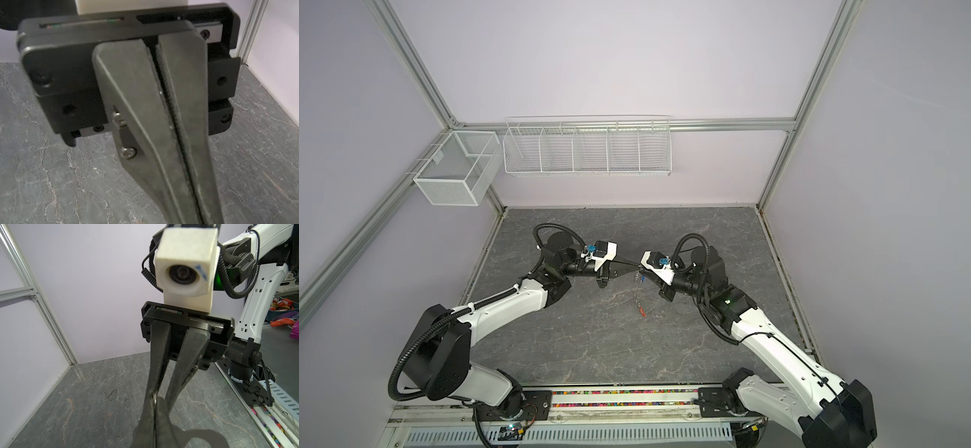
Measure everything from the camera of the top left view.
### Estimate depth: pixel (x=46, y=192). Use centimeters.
Depth: 41.3 cm.

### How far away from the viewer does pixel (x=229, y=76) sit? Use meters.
Pixel (x=229, y=76) sits about 0.143 m away.

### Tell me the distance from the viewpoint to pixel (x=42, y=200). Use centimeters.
40.1 cm from the camera.

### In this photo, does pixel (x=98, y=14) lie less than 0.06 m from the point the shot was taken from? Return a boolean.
False

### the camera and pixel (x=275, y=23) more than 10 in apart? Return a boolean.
True

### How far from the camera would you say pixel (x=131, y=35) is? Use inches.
It's 4.4 in away.

